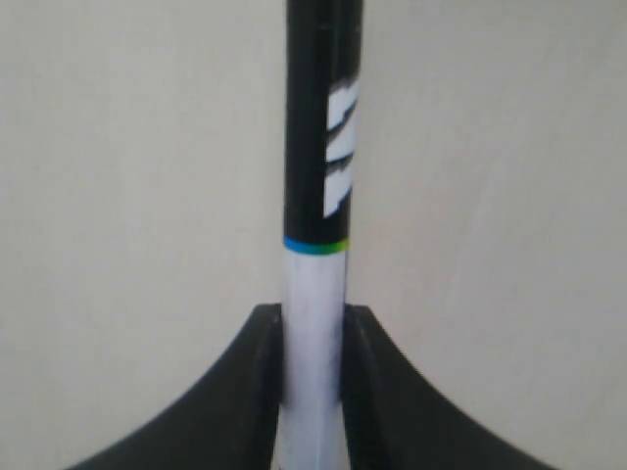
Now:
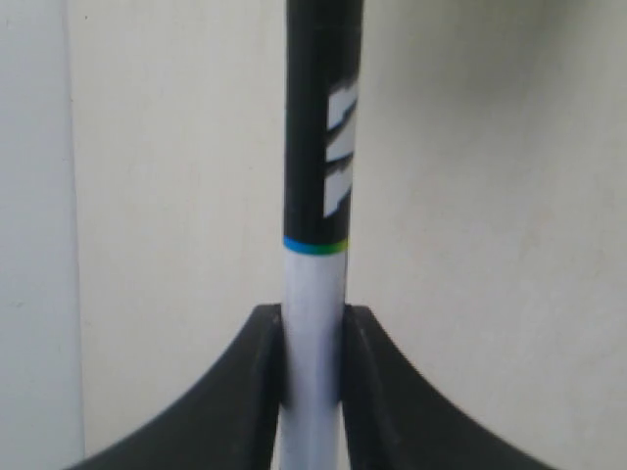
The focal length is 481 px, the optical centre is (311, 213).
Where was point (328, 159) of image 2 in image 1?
moved
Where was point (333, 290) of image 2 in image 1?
moved
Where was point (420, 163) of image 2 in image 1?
out of view
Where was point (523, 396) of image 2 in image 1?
out of view
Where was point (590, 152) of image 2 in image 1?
out of view
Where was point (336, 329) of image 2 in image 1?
moved
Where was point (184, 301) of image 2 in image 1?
[94, 30]
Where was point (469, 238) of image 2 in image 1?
out of view
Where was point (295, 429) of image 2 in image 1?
moved
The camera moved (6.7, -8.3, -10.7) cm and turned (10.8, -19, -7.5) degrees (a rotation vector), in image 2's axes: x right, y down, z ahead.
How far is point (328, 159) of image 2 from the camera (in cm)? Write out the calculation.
Match in image 1: it moved, so can't triangulate
Depth by eye ~ 8.5 cm
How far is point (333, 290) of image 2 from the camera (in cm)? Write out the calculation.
Match in image 1: it moved, so can't triangulate
Depth by eye ~ 9.5 cm
